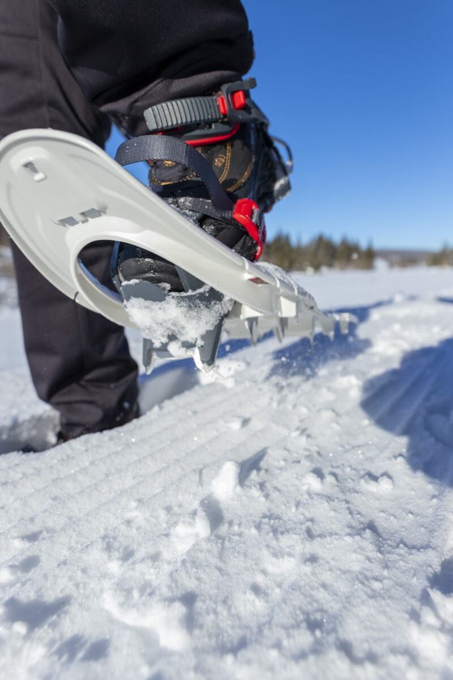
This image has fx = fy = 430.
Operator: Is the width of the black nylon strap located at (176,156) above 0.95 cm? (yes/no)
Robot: Yes.
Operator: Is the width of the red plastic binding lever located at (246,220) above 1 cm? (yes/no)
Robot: Yes.
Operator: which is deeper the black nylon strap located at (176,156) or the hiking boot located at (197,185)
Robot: My answer is the hiking boot.
